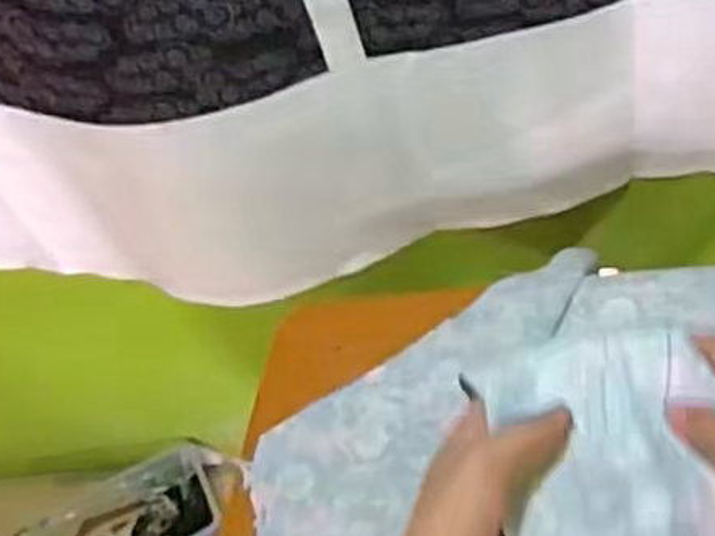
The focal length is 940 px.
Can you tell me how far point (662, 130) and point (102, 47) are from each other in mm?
465

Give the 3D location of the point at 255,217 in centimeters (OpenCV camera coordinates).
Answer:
(-8.3, -4.4, 87.2)

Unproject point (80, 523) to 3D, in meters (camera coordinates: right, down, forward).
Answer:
(-0.374, 0.362, 1.441)

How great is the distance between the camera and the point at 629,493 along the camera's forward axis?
0.407 m

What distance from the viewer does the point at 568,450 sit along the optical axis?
1.416 feet

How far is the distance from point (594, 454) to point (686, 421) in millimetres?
46

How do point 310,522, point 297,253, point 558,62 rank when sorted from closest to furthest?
1. point 310,522
2. point 558,62
3. point 297,253

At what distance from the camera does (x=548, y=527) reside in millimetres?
430

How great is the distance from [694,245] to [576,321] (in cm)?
33.1

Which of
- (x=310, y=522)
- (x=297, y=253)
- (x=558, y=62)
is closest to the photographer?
(x=310, y=522)

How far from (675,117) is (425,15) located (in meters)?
0.263

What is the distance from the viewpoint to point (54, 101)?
2.460 feet

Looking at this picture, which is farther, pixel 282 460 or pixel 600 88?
pixel 600 88

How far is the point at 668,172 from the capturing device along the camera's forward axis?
0.878m

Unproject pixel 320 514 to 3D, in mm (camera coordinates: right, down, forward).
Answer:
(-22, 174, 682)

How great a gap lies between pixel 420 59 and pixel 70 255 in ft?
1.333

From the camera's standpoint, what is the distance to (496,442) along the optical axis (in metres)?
0.409

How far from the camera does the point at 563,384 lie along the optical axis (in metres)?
0.445

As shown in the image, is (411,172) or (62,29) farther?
(411,172)

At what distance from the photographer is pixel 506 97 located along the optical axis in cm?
78.6

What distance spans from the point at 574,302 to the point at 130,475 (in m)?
0.908

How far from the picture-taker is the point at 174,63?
0.712 metres
